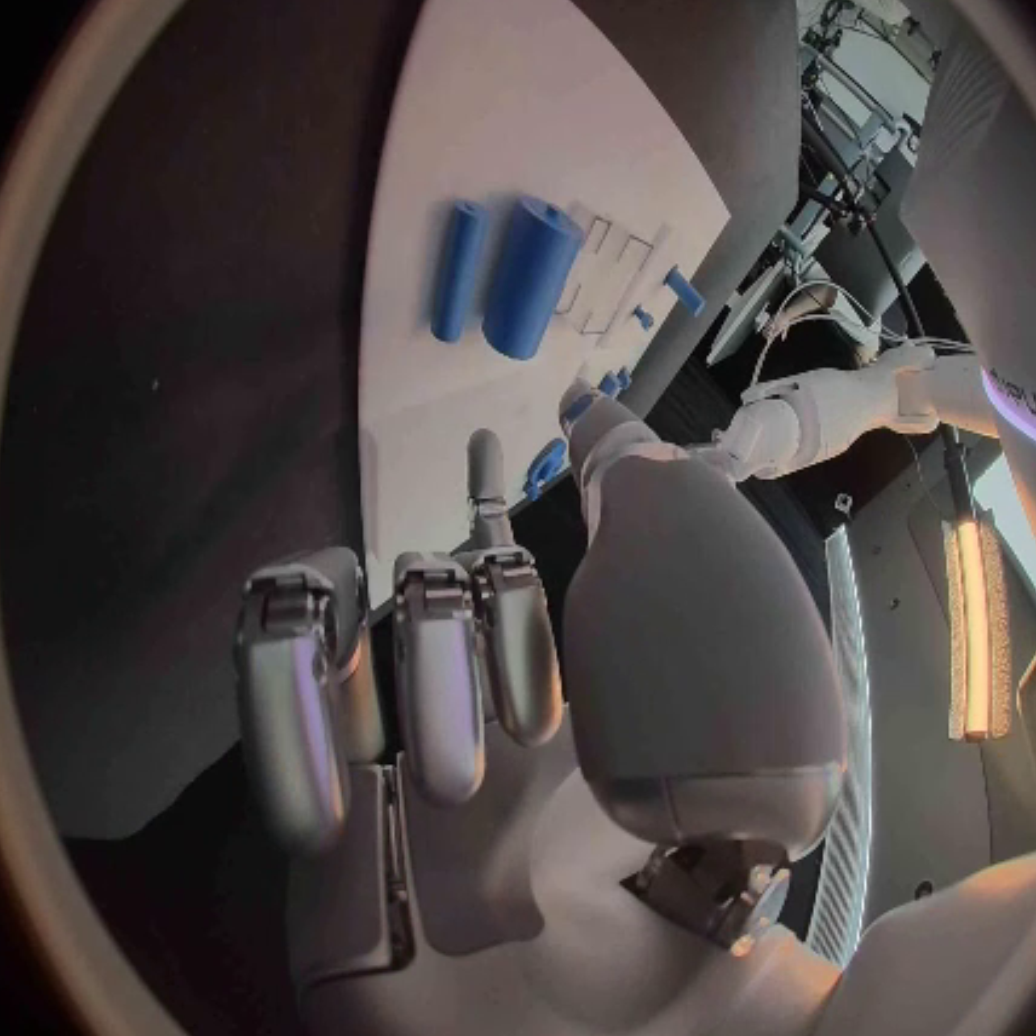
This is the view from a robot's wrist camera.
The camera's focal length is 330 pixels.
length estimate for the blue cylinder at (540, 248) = 6.0 centimetres
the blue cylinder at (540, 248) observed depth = 11.7 centimetres
